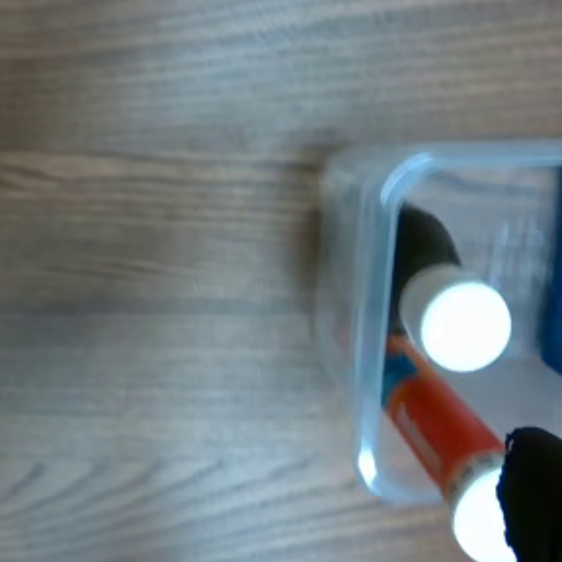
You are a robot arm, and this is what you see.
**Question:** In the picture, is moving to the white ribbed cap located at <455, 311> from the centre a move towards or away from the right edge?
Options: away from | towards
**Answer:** towards

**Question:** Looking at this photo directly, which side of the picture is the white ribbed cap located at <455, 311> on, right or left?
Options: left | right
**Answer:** right

